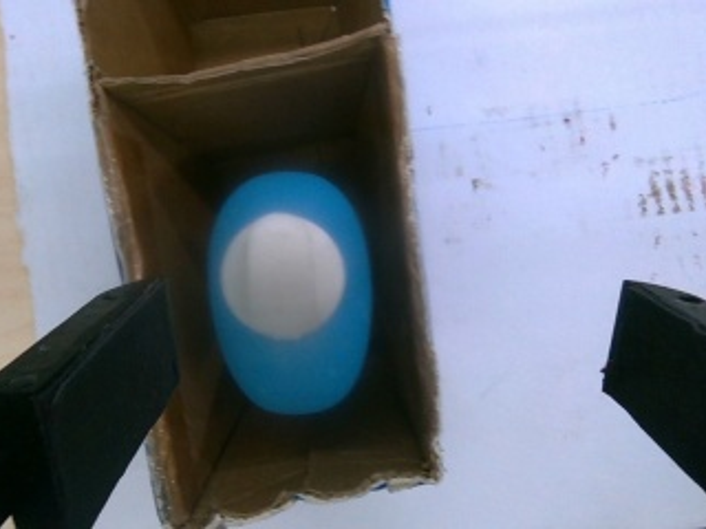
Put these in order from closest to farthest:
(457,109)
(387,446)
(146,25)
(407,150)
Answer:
(407,150)
(387,446)
(146,25)
(457,109)

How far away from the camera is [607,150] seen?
32.9 centimetres

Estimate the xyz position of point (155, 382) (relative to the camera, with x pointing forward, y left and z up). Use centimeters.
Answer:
(8.8, 3.7, -2.2)

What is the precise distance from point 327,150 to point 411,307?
0.588 feet

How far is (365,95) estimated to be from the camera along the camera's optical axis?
0.22 metres

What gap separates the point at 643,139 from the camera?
0.33 m

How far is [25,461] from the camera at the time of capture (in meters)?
0.06

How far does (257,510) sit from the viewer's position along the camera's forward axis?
162mm

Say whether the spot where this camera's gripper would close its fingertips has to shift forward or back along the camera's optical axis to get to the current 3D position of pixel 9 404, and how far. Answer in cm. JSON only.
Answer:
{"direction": "back", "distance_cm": 5.6}

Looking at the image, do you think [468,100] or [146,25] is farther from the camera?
[468,100]

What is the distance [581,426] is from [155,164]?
0.32 meters

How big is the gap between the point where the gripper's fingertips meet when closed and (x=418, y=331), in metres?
0.05

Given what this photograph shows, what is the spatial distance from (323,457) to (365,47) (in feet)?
0.50

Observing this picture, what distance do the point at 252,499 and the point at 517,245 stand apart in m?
0.24

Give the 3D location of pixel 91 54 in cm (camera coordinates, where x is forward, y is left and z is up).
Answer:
(15.1, 8.4, 6.8)

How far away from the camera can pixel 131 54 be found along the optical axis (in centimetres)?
18.7

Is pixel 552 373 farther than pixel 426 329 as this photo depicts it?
Yes

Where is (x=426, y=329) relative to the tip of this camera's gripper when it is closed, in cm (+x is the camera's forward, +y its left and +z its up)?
(4.5, -1.7, -1.4)

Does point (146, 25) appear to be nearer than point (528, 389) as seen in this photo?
Yes

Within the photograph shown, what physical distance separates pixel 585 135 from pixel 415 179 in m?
0.12

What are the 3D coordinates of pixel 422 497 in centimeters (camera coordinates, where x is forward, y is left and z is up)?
(33.1, -4.8, -16.1)

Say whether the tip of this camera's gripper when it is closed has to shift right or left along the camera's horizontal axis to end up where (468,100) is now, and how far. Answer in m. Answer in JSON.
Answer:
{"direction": "right", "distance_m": 0.071}

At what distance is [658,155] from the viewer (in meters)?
0.33

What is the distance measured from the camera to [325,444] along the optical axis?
198mm

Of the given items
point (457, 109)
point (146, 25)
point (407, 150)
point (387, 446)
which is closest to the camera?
point (407, 150)

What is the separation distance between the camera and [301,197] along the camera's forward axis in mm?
148

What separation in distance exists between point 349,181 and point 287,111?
0.335ft
